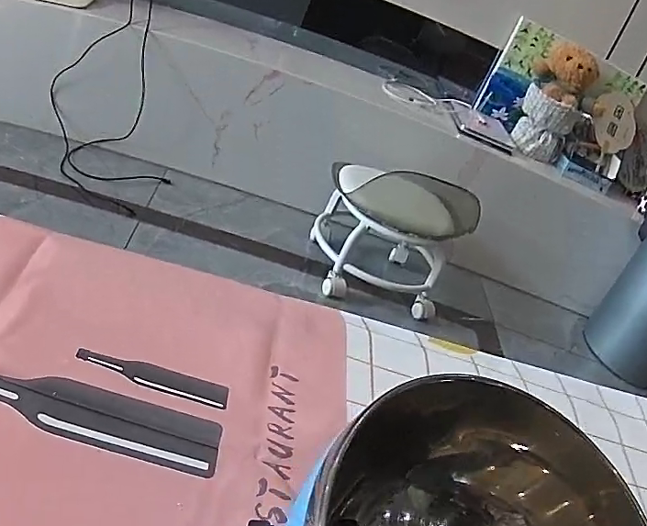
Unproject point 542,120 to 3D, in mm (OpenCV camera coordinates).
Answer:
(498, -338, 1498)

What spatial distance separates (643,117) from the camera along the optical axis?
63.83 inches

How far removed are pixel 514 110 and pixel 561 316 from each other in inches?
20.22

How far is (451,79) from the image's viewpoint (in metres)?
1.626

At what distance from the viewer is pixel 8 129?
1390 mm

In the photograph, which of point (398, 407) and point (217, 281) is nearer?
point (398, 407)

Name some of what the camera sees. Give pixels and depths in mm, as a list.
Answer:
- white wheeled stool (390, 220): 1237 mm
- pink mat (14, 459): 314 mm

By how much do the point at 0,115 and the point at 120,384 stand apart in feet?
4.106

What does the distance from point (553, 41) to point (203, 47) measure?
0.810 meters

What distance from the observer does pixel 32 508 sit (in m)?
0.296

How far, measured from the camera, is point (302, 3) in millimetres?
1534

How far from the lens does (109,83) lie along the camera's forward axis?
136.7 cm

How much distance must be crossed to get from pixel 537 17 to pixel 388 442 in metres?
1.562

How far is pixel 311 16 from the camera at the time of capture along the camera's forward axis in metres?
1.543

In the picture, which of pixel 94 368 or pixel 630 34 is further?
pixel 630 34

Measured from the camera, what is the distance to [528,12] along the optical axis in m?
1.508

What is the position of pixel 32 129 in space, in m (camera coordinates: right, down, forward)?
(-0.642, -0.316, 1.421)

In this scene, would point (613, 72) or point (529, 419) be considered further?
point (613, 72)
